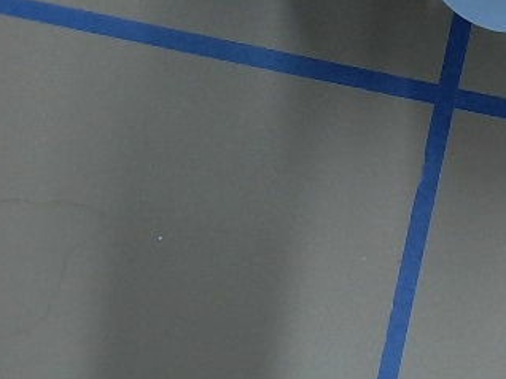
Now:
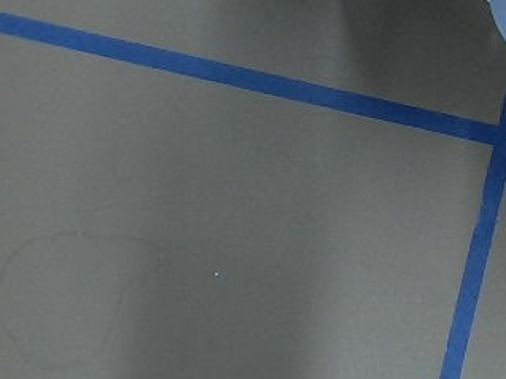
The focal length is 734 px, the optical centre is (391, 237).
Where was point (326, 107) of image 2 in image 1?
[267, 68]
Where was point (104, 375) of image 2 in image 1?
[49, 342]
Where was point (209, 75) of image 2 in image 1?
[147, 38]
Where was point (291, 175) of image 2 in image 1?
[233, 138]
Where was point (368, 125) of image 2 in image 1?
[308, 85]
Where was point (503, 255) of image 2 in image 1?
[446, 213]
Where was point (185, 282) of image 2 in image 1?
[128, 247]
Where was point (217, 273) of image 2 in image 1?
[160, 237]
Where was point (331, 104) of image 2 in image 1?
[271, 65]
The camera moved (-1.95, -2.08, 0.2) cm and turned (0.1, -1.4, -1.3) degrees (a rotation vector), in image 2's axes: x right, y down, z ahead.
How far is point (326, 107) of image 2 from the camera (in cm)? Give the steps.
Match in image 1: (267, 68)
Lens distortion: small
Without the rotation = (267, 68) rotated by (-0.1, 1.4, 1.3) degrees = (289, 67)
Shift in y = 67 − 107 = -40 px
Pixels from centre = 67 − 237 = -170 px
Depth = (focal length × move down − pixels from centre × move ahead) / shift = (734 × (-2.08) − (-170) × 0.2) / (-40) = (-1526.72 − (-34)) / (-40) = -1492.72 / (-40) = 37.3 cm
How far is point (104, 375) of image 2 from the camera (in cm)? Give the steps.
Match in image 1: (49, 342)
Lens distortion: small
Without the rotation = (49, 342) rotated by (-0.1, 1.4, 1.3) degrees = (68, 335)
Shift in y = 335 − 375 = -40 px
Pixels from centre = 335 − 237 = 98 px
Depth = (focal length × move down − pixels from centre × move ahead) / shift = (734 × (-2.08) − 98 × 0.2) / (-40) = (-1526.72 − 19.6) / (-40) = -1546.32 / (-40) = 38.7 cm
